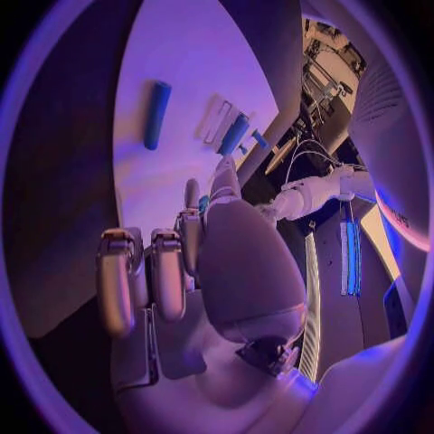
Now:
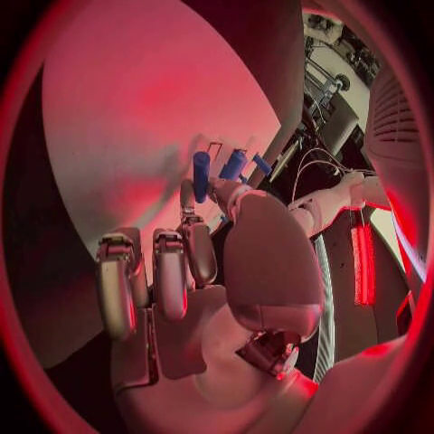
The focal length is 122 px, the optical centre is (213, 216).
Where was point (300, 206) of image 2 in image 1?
[292, 188]
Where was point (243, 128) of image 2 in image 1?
[247, 102]
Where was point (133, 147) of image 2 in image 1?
[176, 84]
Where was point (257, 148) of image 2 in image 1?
[257, 125]
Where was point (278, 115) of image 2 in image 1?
[276, 101]
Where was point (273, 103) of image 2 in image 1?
[273, 88]
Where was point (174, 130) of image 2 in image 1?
[202, 84]
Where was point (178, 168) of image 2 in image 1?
[198, 116]
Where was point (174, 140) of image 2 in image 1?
[201, 91]
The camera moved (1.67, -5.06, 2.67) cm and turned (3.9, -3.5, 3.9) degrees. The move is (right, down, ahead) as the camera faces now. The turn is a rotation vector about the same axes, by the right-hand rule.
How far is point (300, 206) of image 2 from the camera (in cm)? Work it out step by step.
Same point in image 1: (292, 188)
Lens distortion: too large to triangulate
Depth by eye ≈ 33.7 cm
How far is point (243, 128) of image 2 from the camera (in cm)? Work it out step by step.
Same point in image 1: (247, 102)
Lens distortion: too large to triangulate
Depth by eye ≈ 14.2 cm
